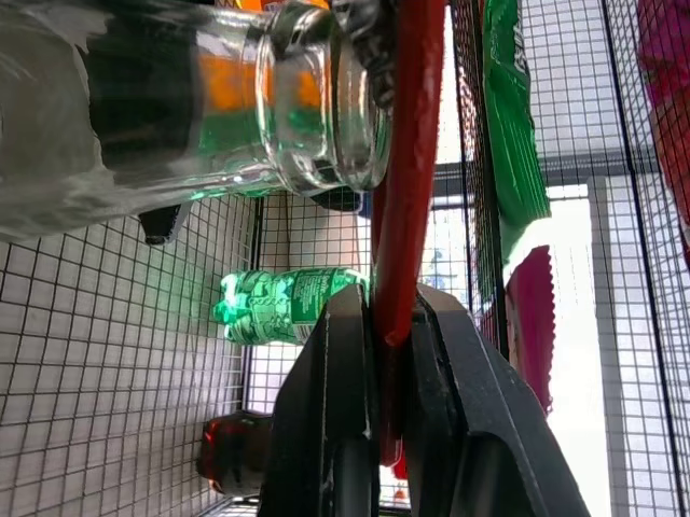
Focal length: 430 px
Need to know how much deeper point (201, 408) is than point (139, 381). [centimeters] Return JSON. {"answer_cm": 6.6}
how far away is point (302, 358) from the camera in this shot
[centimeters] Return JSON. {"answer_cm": 6.8}
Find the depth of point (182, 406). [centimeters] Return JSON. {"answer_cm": 31.9}
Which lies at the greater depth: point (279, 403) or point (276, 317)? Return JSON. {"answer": "point (276, 317)"}
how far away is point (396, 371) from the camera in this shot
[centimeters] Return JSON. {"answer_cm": 7.1}
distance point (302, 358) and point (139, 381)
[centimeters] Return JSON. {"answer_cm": 25.0}
